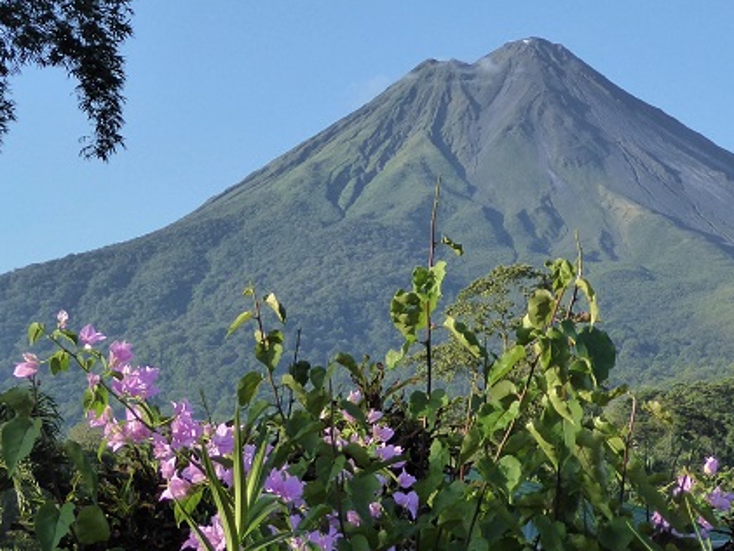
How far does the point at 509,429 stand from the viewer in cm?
216

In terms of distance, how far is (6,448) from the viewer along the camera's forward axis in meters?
1.75

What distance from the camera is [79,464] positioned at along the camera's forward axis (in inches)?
72.4

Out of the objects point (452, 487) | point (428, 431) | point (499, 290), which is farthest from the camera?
point (499, 290)

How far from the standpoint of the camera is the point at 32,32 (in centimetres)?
1304

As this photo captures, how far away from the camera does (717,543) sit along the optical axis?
2.46 m

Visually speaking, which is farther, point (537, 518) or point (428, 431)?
point (428, 431)

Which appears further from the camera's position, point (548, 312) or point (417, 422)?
point (417, 422)

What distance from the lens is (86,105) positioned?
43.2ft

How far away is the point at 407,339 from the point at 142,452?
51 cm

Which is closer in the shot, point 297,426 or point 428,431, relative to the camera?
point 297,426

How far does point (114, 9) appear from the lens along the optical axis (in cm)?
1303

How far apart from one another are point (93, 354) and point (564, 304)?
770 millimetres

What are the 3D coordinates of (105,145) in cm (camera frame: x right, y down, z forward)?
(-240, -119, 1324)

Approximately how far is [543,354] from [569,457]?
0.17 m

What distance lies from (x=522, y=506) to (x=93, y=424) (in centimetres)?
69

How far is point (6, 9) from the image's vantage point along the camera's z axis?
12.9 meters

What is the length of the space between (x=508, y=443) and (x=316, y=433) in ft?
0.96

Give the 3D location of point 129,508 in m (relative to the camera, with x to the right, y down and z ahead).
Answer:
(-0.39, 0.38, 2.38)

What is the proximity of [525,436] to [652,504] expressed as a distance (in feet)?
0.68

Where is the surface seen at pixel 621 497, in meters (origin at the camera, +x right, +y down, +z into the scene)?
(0.38, 0.34, 2.17)

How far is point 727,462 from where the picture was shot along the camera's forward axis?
50594mm

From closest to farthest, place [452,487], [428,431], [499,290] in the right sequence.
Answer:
[452,487] → [428,431] → [499,290]
